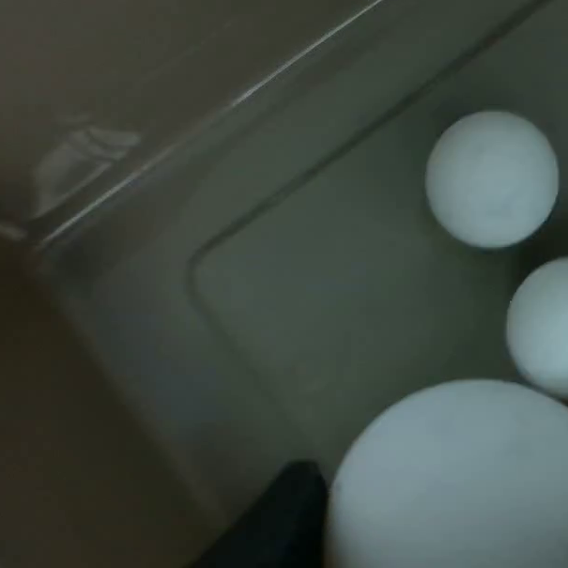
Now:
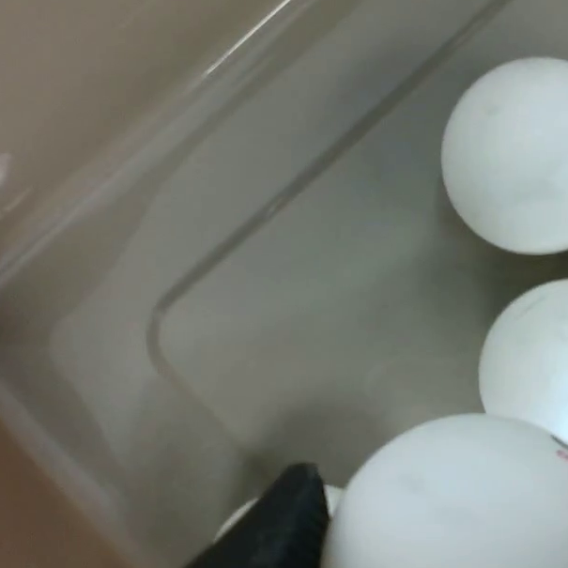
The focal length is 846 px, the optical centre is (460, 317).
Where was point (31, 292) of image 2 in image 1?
[105, 238]
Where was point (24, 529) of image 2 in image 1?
[93, 397]
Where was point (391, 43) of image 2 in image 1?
[380, 84]
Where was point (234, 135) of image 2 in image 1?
[261, 139]
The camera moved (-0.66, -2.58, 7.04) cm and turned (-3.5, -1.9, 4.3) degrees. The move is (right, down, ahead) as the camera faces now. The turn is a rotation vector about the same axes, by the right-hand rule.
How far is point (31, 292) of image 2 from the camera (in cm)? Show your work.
In image 1: (105, 238)
Lens distortion: small
Without the rotation = (105, 238) rotated by (3.5, 1.9, -4.3) degrees = (129, 213)
Disparity in x = 129 - 31 = 98 px
Pixels from centre = 129 - 460 = -331 px
Depth = (focal length * move right - pixels from centre * move ahead) / disparity = (846 * (-0.66) - (-331) * 7.04) / 98 = (-558.36 - (-2330.24)) / 98 = 1771.88 / 98 = 18.1 cm
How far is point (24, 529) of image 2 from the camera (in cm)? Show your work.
In image 1: (93, 397)
Lens distortion: small
Without the rotation = (93, 397) rotated by (3.5, 1.9, -4.3) degrees = (132, 370)
Disparity in y = 370 - 529 = -159 px
Pixels from centre = 370 - 317 = 53 px
Depth = (focal length * move down - pixels from centre * move ahead) / disparity = (846 * (-2.58) - 53 * 7.04) / (-159) = (-2182.68 - 373.12) / (-159) = -2555.8 / (-159) = 16.1 cm
